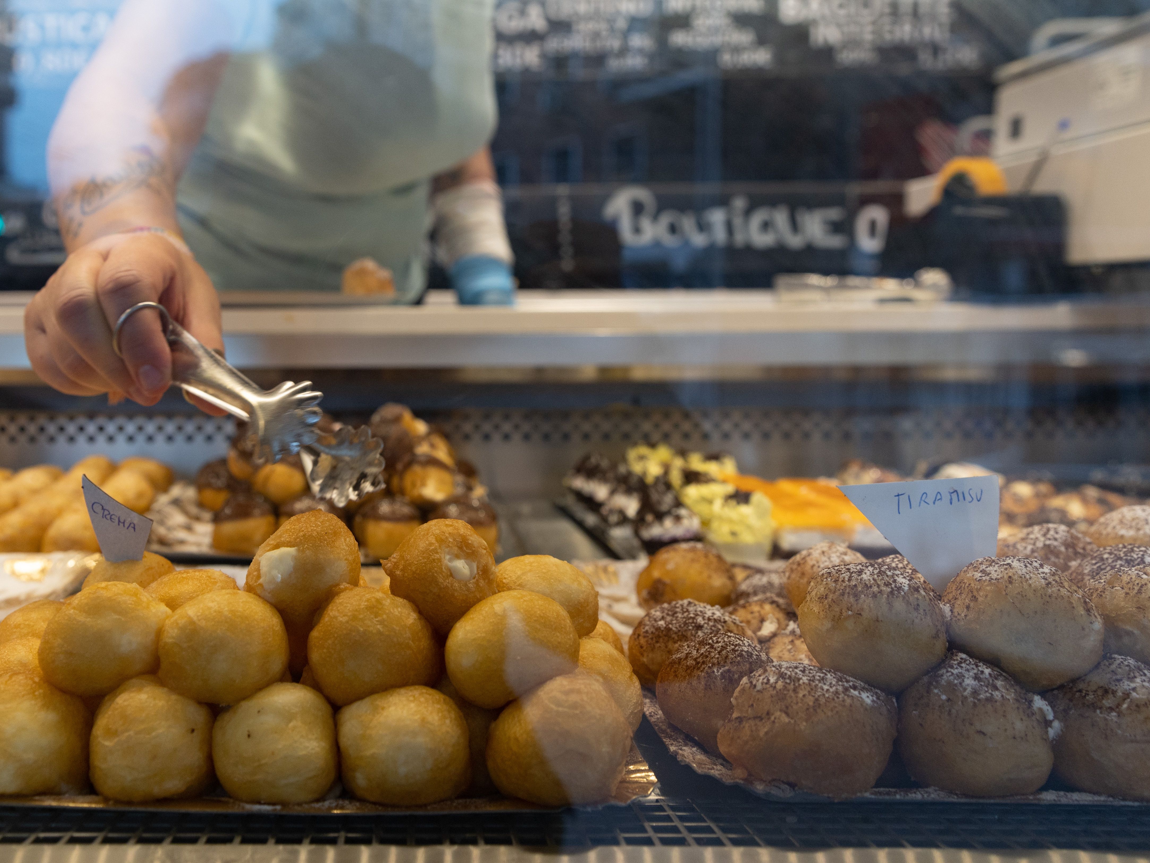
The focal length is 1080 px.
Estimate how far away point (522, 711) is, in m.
0.459
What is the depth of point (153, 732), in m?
0.444
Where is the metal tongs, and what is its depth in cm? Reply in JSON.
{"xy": [275, 418], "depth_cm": 56.1}
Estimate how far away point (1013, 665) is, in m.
0.484
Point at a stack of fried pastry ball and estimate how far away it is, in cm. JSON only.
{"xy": [307, 681], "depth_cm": 47.7}
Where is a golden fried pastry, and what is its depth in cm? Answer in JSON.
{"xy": [819, 734], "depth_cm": 46.2}
